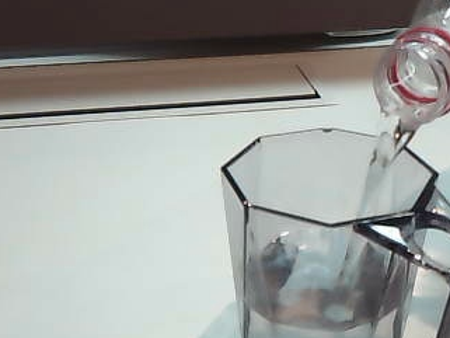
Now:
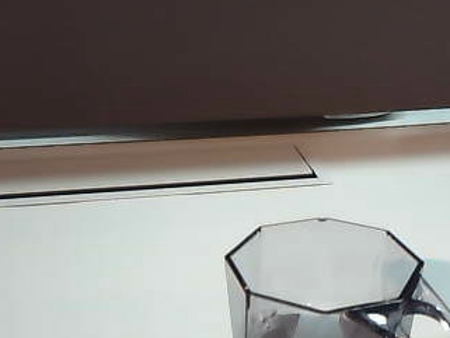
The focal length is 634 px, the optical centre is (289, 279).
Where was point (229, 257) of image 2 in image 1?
[225, 168]
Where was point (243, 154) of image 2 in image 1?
[243, 74]
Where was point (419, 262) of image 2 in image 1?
[433, 173]
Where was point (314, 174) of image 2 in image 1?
[317, 94]
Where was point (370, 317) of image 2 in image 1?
[381, 230]
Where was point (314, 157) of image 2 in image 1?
[316, 77]
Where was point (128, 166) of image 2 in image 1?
[121, 86]
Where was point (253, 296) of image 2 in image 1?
[252, 209]
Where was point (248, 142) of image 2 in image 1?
[249, 61]
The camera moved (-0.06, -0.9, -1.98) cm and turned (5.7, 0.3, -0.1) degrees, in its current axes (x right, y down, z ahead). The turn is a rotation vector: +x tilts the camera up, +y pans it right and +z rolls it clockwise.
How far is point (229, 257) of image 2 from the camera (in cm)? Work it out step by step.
Match in image 1: (225, 168)
Lens distortion: small
Corrected for the turn = (225, 168) rotated by (-5.7, -0.3, 0.1) degrees = (223, 232)
Parallax in y = 232 - 257 = -25 px
Pixels from centre = 232 - 279 = -47 px
Depth = (focal length * move down - pixels from centre * move ahead) / parallax = (634 * (-0.9) - (-47) * (-1.98)) / (-25) = (-570.6 - 93.06) / (-25) = -663.66 / (-25) = 26.5 cm
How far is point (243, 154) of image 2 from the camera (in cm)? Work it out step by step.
Match in image 1: (243, 74)
Lens distortion: small
Corrected for the turn = (243, 74) rotated by (-5.7, -0.3, 0.1) degrees = (241, 142)
Parallax in y = 142 - 154 = -12 px
Pixels from centre = 142 - 279 = -137 px
Depth = (focal length * move down - pixels from centre * move ahead) / parallax = (634 * (-0.9) - (-137) * (-1.98)) / (-12) = (-570.6 - 271.26) / (-12) = -841.86 / (-12) = 70.2 cm
